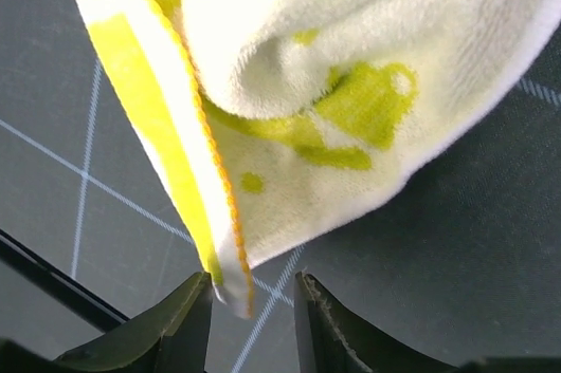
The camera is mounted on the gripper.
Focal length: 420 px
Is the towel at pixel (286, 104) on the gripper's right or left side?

Right, as far as I can tell.

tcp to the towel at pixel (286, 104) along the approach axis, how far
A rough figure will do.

0.02 m or so.

